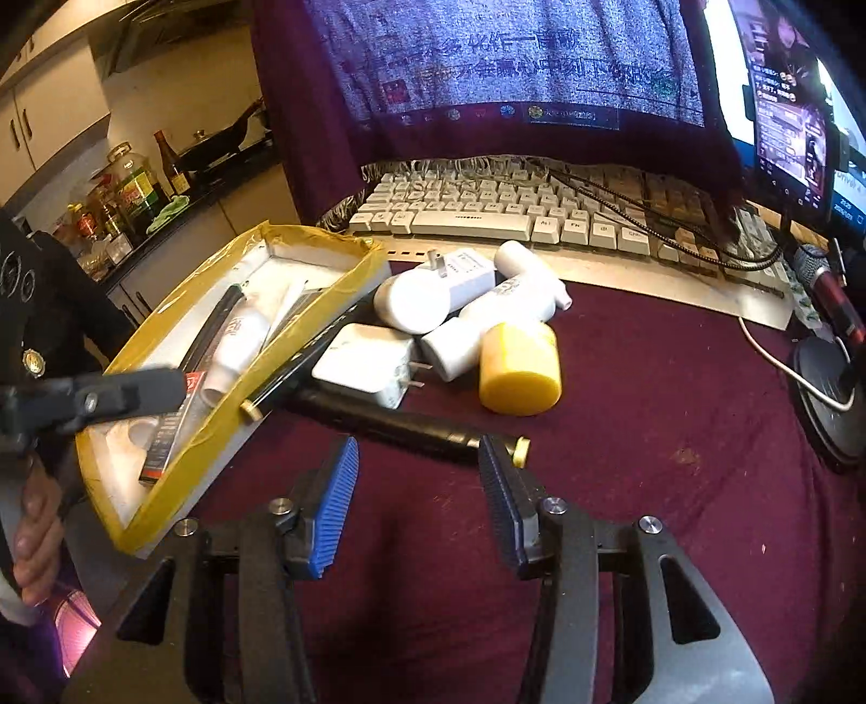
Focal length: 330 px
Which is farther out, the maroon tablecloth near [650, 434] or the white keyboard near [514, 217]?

the white keyboard

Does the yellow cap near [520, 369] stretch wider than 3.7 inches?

no

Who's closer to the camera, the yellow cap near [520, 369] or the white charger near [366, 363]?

the yellow cap

